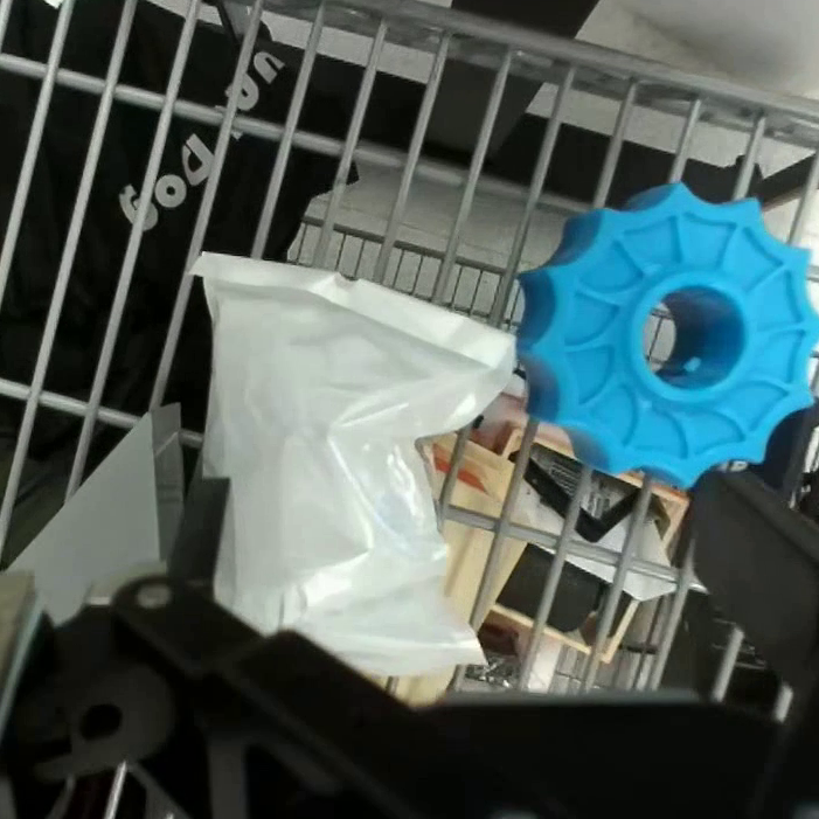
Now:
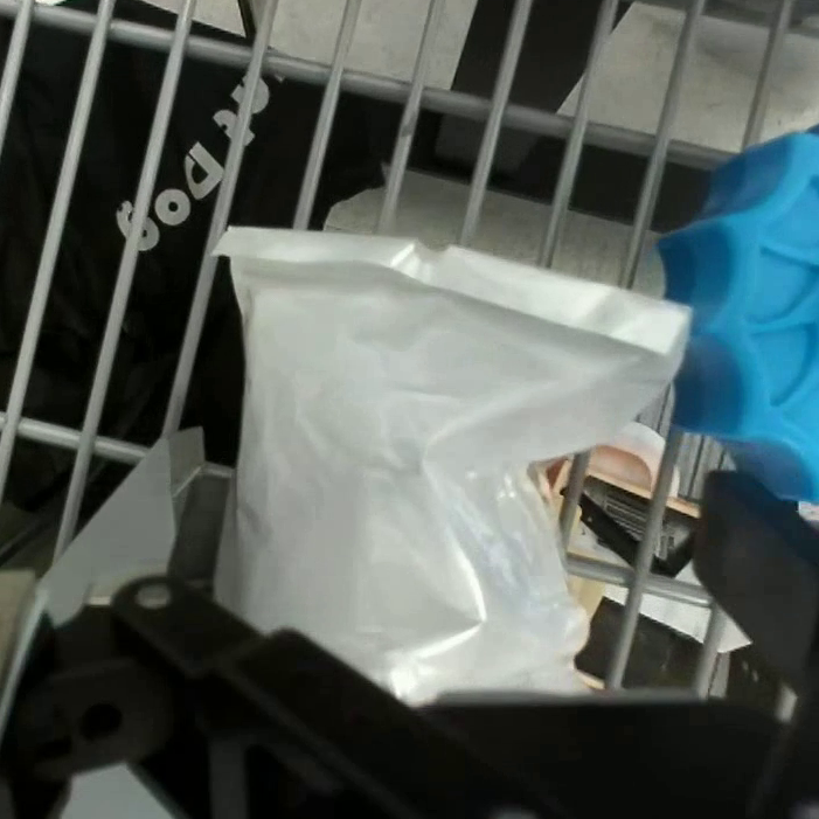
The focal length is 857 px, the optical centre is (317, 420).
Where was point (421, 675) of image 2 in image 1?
[329, 588]
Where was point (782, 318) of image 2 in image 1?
[589, 341]
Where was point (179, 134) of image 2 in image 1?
[178, 127]
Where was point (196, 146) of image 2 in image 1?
[193, 137]
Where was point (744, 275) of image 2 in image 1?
[563, 310]
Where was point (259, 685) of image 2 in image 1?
on the gripper
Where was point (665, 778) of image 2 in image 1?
on the gripper
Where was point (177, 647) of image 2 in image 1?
on the gripper
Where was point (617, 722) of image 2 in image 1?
on the gripper
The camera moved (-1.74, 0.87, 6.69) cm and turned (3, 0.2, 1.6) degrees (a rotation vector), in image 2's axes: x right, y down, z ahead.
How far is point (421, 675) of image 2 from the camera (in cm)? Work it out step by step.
Same point in image 1: (329, 588)
Lens distortion: small
Corrected for the turn = (329, 588) rotated by (-3, -0.2, -1.6) degrees = (332, 635)
Parallax in x = 332 - 421 = -89 px
Pixels from centre = 332 - 317 = 15 px
Depth = (focal length · move right - pixels from centre · move ahead) / parallax = (857 · (-1.74) - 15 · 6.69) / (-89) = (-1491.18 - 100.35) / (-89) = -1591.53 / (-89) = 17.9 cm
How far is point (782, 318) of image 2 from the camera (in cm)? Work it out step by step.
Same point in image 1: (589, 341)
Lens distortion: small
Corrected for the turn = (589, 341) rotated by (-3, -0.2, -1.6) degrees = (583, 379)
Parallax in x = 583 - 782 = -199 px
Pixels from centre = 583 - 317 = 266 px
Depth = (focal length · move right - pixels from centre · move ahead) / parallax = (857 · (-1.74) - 266 · 6.69) / (-199) = (-1491.18 - 1779.54) / (-199) = -3270.72 / (-199) = 16.4 cm
